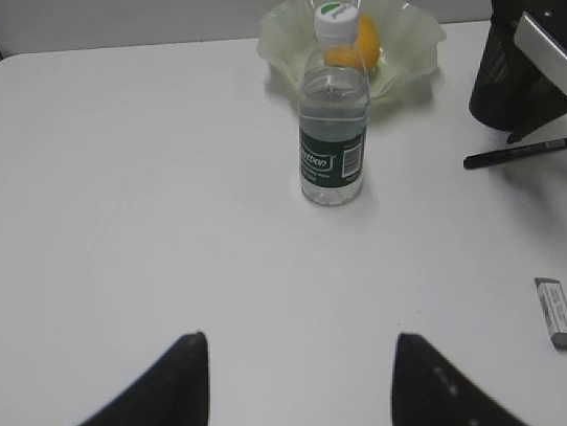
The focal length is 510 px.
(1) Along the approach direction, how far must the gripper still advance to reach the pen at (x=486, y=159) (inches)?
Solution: 15.9 in
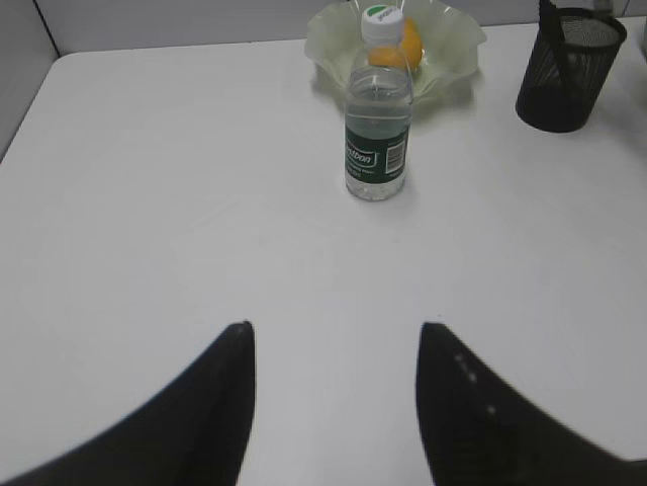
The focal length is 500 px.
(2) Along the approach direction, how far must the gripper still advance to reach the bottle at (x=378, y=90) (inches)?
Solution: 12.4 in
